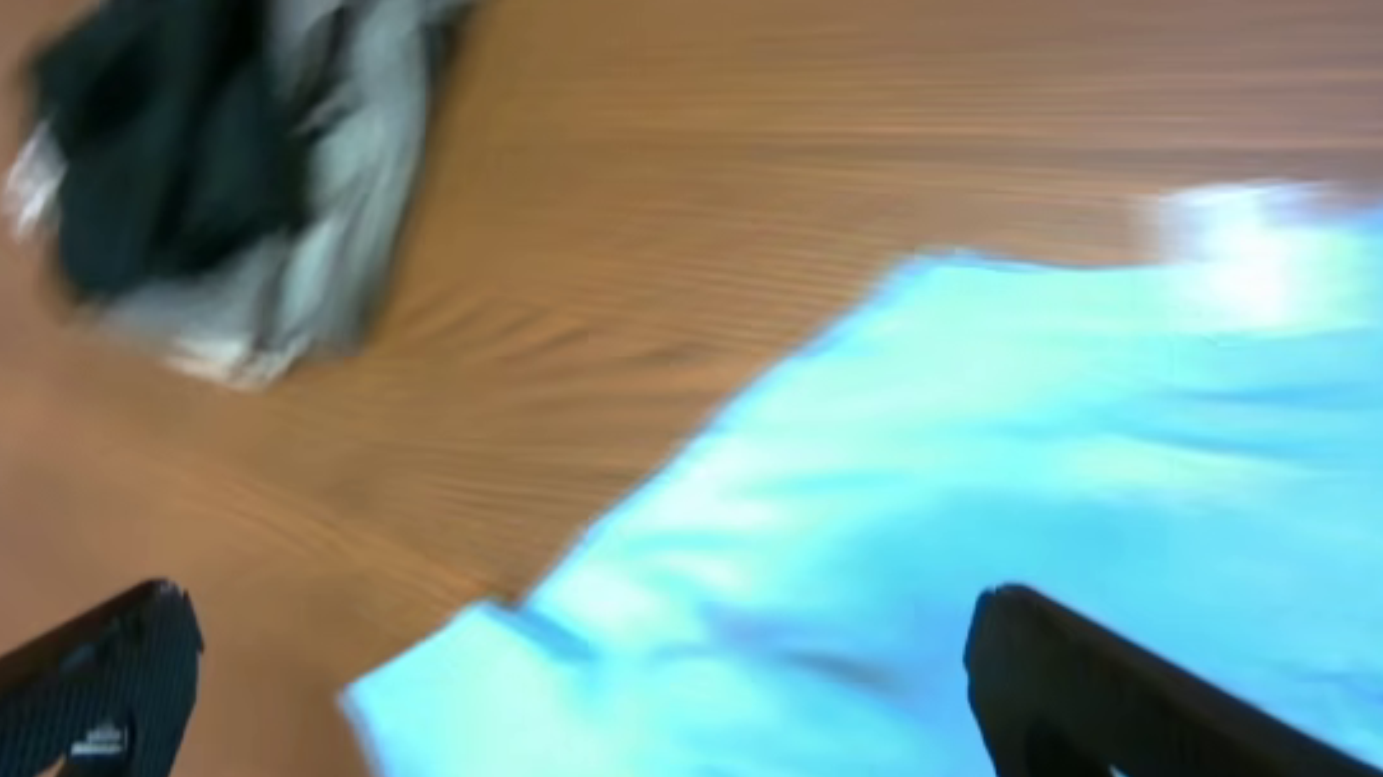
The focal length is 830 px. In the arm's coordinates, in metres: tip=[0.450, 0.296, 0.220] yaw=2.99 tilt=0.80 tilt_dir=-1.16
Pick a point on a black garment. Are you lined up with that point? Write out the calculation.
Black garment: pixel (156, 100)
Going straight down, the gripper lands at: (893, 551)
Gap right in the image: about -0.318 m
Gap up in the image: about 0.211 m
Image right, in the arm's axes = (cos(yaw), sin(yaw)) = (cos(2.99), sin(2.99)) = (-0.989, 0.151)
Image up, in the arm's axes = (-sin(yaw), cos(yaw)) = (-0.151, -0.989)
Move = gap right * image right + gap up * image up = -0.318 * (-0.989, 0.151) + 0.211 * (-0.151, -0.989) = (0.283, -0.257) m
Goal = tip + move = (0.450, 0.296) + (0.283, -0.257) = (0.733, 0.039) m
Length of the move = sqrt(0.283^2 + (-0.257)^2) = 0.382 m
Lined up (within 0.02 m)? 0.382 >= 0.02, so no
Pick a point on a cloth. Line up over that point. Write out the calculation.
Cloth: pixel (1009, 436)
Going straight down, the gripper lands at: (893, 551)
Gap right in the image: about 0.040 m
Gap up in the image: about 0.038 m
Image right, in the arm's axes = (cos(yaw), sin(yaw)) = (cos(2.99), sin(2.99)) = (-0.989, 0.151)
Image up, in the arm's axes = (-sin(yaw), cos(yaw)) = (-0.151, -0.989)
Move = gap right * image right + gap up * image up = 0.040 * (-0.989, 0.151) + 0.038 * (-0.151, -0.989) = (-0.045, -0.032) m
Goal = tip + move = (0.450, 0.296) + (-0.045, -0.032) = (0.405, 0.264) m
Length of the move = sqrt((-0.045)^2 + (-0.032)^2) = 0.055 m
Lined up before the move (within 0.02 m)? 0.055 >= 0.02, so no
